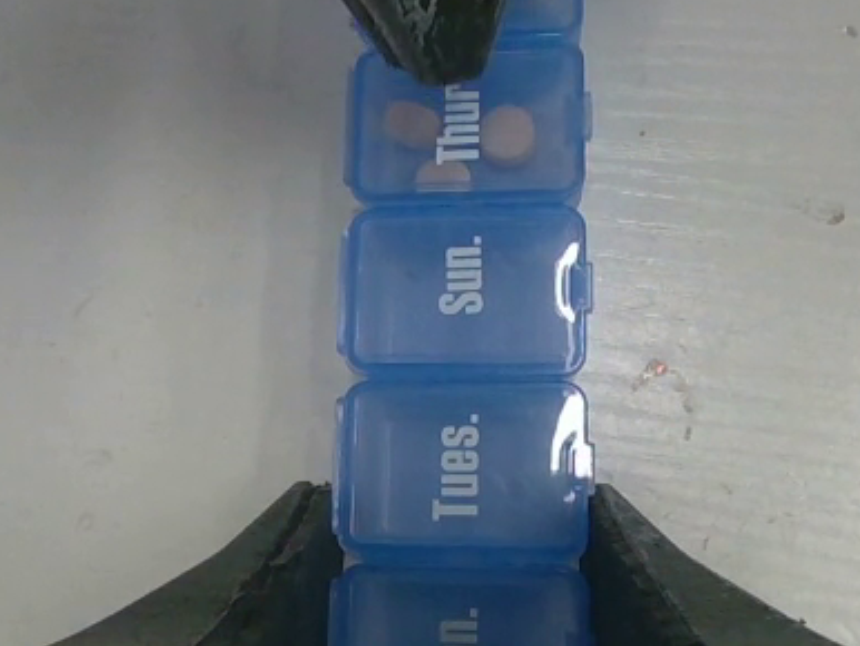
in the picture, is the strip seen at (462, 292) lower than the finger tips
no
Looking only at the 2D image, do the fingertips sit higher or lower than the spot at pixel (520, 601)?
higher
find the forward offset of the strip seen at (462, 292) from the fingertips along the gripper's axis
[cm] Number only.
2.0
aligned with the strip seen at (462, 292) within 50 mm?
yes
